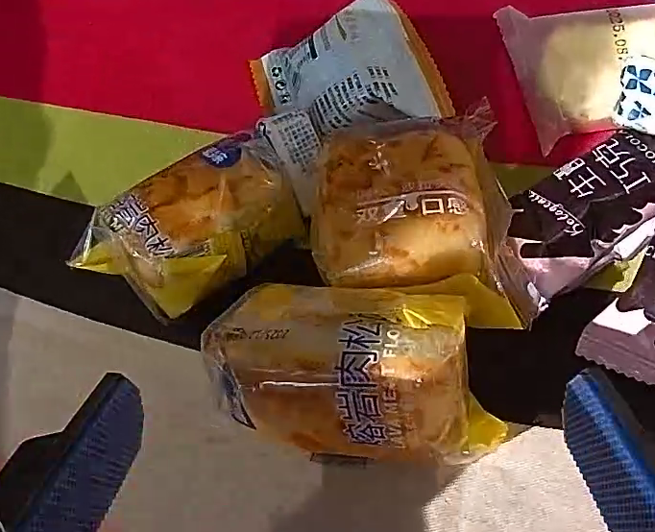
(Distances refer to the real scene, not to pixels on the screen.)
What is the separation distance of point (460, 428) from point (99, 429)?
74 millimetres

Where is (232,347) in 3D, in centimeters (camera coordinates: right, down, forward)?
(-2.1, 1.8, 13.0)

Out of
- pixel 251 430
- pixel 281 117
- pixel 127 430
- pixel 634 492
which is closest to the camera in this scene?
pixel 634 492

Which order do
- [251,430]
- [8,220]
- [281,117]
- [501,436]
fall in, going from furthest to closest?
[8,220], [281,117], [251,430], [501,436]

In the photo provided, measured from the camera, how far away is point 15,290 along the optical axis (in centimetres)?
21.4

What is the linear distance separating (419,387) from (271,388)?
1.25 inches

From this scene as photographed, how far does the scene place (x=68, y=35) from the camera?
25.8 cm

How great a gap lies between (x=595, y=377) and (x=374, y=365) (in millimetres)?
44

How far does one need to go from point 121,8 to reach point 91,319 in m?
0.154

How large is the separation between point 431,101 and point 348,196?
49 millimetres

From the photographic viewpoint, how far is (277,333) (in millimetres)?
129

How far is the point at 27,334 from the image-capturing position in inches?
7.87

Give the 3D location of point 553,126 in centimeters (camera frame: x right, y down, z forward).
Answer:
(7.2, -4.4, 17.5)

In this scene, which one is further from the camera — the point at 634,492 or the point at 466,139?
the point at 466,139

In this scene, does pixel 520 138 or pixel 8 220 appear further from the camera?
pixel 8 220

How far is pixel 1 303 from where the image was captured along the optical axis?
0.696ft

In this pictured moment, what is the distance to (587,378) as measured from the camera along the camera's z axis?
105 millimetres

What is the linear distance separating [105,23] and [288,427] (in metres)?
0.220

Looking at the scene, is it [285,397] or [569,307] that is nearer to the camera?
[285,397]

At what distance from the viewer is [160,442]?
16.0cm

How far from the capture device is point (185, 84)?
23.5 centimetres

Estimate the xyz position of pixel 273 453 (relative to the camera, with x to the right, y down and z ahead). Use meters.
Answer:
(-0.015, 0.050, 0.151)

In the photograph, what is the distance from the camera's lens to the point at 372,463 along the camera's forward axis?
14.3 cm
